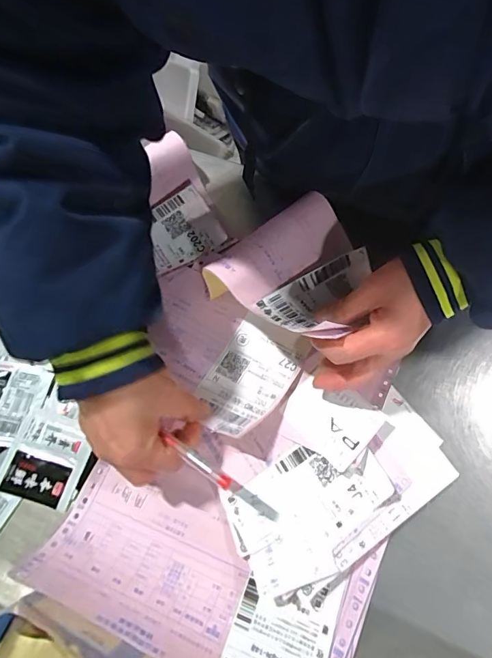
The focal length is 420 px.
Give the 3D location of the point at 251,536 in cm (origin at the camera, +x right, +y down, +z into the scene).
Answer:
(0.8, 16.6, 37.0)

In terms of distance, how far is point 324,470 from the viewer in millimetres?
383

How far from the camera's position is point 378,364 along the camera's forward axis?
1.079 feet

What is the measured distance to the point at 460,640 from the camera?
0.35 metres

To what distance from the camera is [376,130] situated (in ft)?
0.94

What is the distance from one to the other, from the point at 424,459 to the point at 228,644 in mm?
210

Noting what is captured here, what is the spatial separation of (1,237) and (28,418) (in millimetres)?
218

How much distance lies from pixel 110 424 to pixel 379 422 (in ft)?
0.72

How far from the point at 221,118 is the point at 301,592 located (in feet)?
3.38

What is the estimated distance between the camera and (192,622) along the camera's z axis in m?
0.36

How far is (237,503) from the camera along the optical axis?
0.38 m

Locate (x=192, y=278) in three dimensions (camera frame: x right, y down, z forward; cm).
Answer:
(-5.5, -5.8, 46.1)

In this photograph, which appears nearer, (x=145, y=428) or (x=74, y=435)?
(x=145, y=428)

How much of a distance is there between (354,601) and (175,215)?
1.320 feet

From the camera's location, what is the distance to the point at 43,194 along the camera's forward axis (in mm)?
268

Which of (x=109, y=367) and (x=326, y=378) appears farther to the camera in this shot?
(x=326, y=378)

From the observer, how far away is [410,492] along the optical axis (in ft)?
1.21

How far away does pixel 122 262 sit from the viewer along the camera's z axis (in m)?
0.29

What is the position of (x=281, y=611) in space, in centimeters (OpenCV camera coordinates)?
(3.2, 22.1, 36.5)

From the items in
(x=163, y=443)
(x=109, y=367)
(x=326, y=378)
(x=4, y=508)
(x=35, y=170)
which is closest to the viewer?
(x=35, y=170)

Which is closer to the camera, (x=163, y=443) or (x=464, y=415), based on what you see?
(x=163, y=443)

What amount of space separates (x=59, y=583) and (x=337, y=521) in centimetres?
21.8

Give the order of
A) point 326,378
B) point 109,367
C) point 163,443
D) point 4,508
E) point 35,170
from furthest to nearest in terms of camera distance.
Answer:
point 4,508 > point 326,378 > point 163,443 > point 109,367 > point 35,170
